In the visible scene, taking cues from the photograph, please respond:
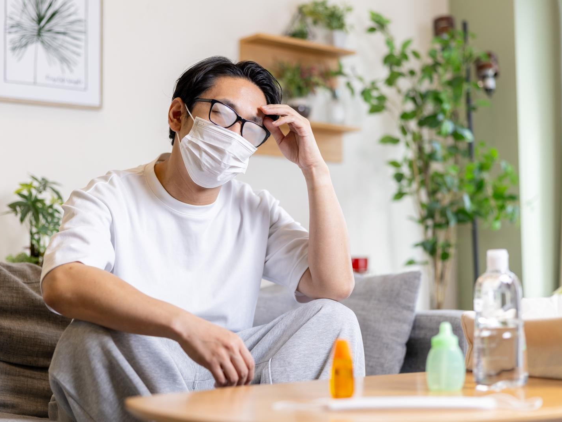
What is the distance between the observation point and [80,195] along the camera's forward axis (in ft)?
4.98

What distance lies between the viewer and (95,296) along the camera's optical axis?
123 centimetres

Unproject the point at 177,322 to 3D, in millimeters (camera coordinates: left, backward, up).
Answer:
(175, -1167, -189)

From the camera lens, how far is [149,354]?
1.23 meters

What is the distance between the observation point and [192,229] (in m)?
1.65

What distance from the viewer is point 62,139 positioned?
263cm

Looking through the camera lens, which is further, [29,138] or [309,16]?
[309,16]

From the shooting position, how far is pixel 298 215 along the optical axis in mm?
3188

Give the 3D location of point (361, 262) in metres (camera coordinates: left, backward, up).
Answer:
(-0.32, -2.78, -0.21)

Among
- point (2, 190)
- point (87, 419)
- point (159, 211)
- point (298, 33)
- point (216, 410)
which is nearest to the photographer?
point (216, 410)

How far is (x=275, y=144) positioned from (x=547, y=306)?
189 centimetres

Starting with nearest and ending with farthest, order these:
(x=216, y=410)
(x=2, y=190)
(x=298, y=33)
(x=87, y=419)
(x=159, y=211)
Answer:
(x=216, y=410)
(x=87, y=419)
(x=159, y=211)
(x=2, y=190)
(x=298, y=33)

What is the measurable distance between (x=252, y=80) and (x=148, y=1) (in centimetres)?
132

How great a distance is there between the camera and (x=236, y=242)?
1729mm

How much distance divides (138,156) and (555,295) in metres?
1.89

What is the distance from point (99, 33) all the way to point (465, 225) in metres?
2.11

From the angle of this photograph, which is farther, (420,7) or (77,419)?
(420,7)

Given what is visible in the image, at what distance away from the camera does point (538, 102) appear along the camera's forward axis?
3.53 metres

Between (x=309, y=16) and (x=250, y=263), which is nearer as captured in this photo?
(x=250, y=263)

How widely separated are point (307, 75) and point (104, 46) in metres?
0.94

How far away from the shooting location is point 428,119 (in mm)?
3300

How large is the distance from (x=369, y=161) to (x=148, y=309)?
2421mm

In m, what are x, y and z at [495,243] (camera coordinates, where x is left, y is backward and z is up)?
(-1.10, -3.54, -0.16)
